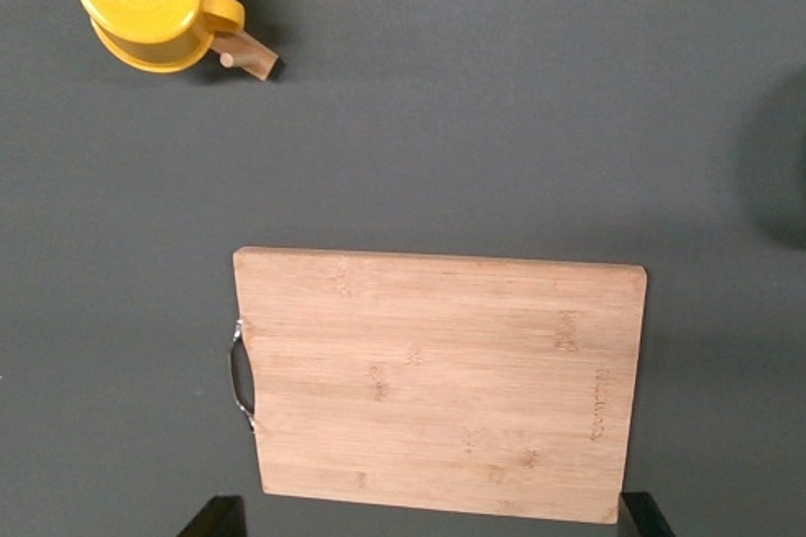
<question>Let's figure out how wide the wooden cutting board is.
[A] 16.5cm
[B] 32.3cm</question>
<answer>B</answer>
<question>What is the distance between the camera and the wooden cutting board?
[A] 15.1cm
[B] 28.4cm
[C] 53.4cm</question>
<answer>C</answer>
